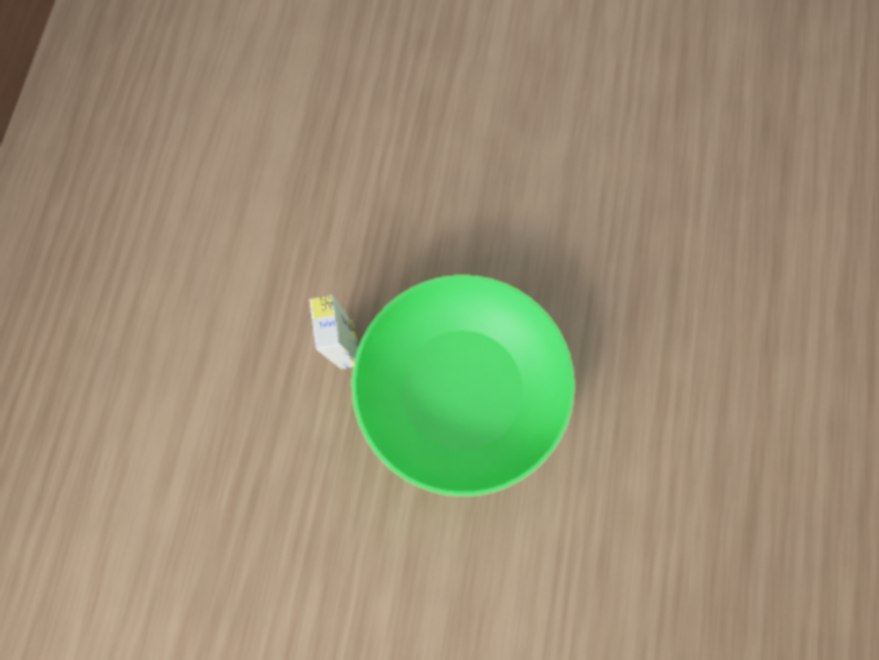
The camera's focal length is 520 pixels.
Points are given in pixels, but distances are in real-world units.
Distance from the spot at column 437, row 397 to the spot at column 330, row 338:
10.2 cm
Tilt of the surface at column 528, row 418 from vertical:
53°
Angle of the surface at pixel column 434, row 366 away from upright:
90°
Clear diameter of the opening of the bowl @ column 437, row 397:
14.7 cm
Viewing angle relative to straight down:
14°
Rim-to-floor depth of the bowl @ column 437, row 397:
4.1 cm
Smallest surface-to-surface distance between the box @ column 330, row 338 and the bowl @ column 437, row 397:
0.5 cm
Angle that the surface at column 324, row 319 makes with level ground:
0°
